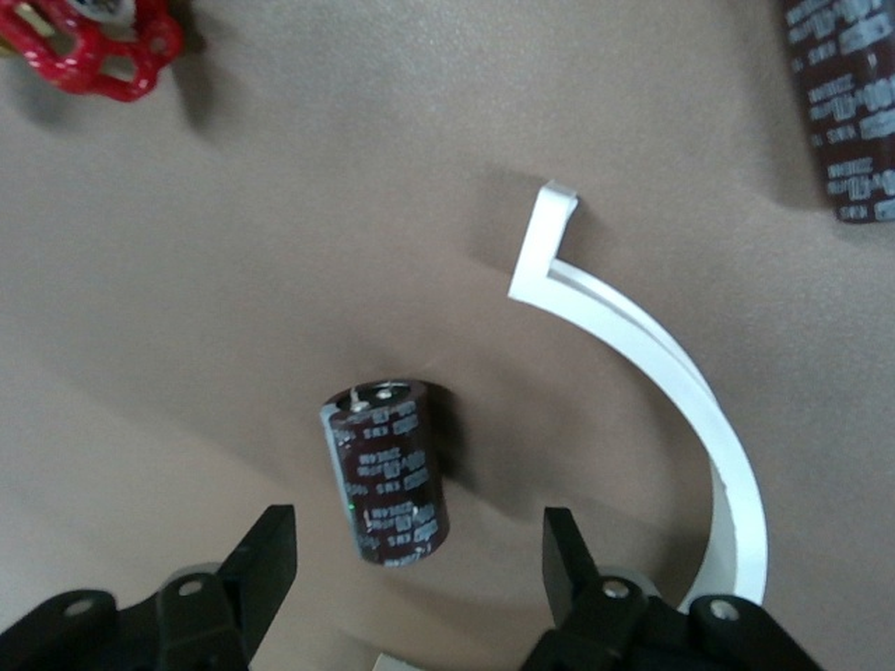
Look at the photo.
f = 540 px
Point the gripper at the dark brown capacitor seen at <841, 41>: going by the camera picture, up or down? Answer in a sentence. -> In the camera picture, the jaws need to travel toward the dark brown capacitor seen at <841, 41> by going up.
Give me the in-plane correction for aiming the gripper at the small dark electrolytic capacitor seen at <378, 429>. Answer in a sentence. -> To line the gripper up with the small dark electrolytic capacitor seen at <378, 429>, it should move 1 cm to the left and 4 cm up.
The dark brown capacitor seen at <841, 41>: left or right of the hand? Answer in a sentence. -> Measured against the claw, the dark brown capacitor seen at <841, 41> lies right.
